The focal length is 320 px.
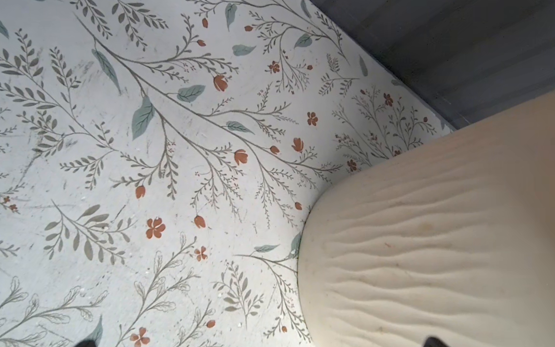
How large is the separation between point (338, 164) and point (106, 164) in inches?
9.91

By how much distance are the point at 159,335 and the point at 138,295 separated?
1.33 inches

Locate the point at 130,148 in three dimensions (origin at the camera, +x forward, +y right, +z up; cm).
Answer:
(27.0, -12.6, 2.0)

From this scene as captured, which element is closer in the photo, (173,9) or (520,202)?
(520,202)

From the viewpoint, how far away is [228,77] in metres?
0.335

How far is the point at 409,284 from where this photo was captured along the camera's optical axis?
21.5cm

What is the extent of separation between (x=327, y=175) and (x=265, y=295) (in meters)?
0.146

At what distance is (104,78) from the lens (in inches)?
10.59

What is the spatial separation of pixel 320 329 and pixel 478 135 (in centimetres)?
20.1

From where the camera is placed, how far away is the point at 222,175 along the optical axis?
0.310 m

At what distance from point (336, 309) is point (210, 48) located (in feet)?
0.860

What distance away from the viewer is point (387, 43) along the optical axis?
1.578ft

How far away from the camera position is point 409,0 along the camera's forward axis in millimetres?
419

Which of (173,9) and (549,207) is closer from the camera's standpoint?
(549,207)

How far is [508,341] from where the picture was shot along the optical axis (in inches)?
6.45

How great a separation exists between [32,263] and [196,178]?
0.445 feet

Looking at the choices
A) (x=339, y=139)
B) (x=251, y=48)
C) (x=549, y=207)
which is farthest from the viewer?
(x=339, y=139)

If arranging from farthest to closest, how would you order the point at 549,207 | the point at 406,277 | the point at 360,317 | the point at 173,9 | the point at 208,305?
the point at 173,9, the point at 208,305, the point at 360,317, the point at 406,277, the point at 549,207

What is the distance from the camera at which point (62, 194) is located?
9.29 inches

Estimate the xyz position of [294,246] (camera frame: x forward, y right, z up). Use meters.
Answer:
(0.338, 0.017, -0.070)

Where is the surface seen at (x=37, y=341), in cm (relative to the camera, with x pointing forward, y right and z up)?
(21.2, -16.4, -10.7)

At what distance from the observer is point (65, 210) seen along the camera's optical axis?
9.27 inches

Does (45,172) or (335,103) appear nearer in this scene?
(45,172)
